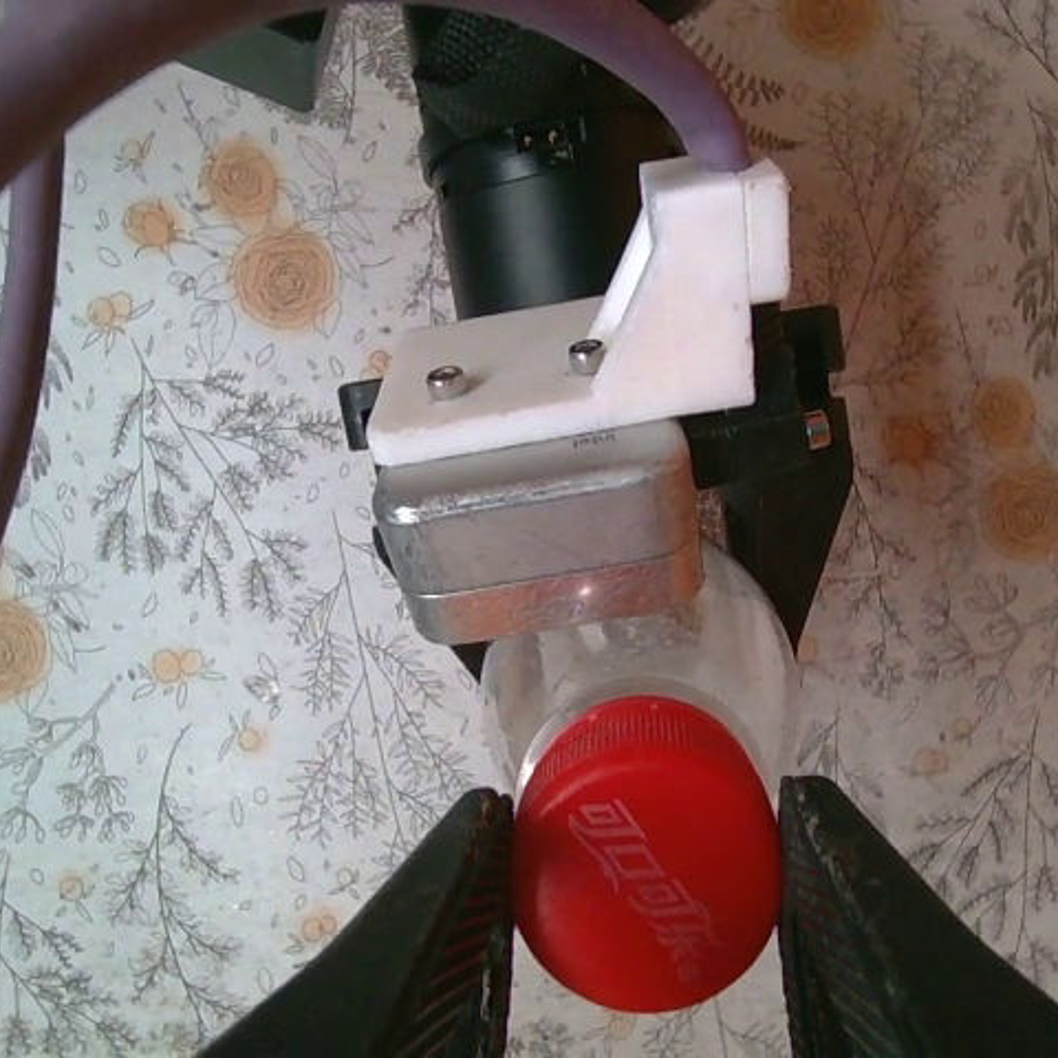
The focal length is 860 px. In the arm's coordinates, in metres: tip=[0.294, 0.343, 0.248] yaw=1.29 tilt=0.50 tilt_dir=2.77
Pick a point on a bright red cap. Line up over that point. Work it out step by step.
Bright red cap: at (644, 884)
Spot straight below the gripper: (642, 824)
Offset right in the picture ~ 0.000 m
Offset up in the picture ~ -0.004 m
Picture right, in the arm's axes = (cos(yaw), sin(yaw)) = (cos(1.29), sin(1.29)) = (0.277, 0.961)
Picture up, in the arm's axes = (-sin(yaw), cos(yaw)) = (-0.961, 0.277)
Move = offset right * picture right + offset up * picture up = 0.000 * (0.277, 0.961) + (-0.004) * (-0.961, 0.277) = (0.004, -0.001) m
New position = tip + move = (0.294, 0.343) + (0.004, -0.001) = (0.298, 0.342) m
Distance to move = sqrt(0.004**2 + (-0.001)**2) = 0.004 m
Lined up before the move (within 0.02 m)? 0.004 < 0.02, so yes
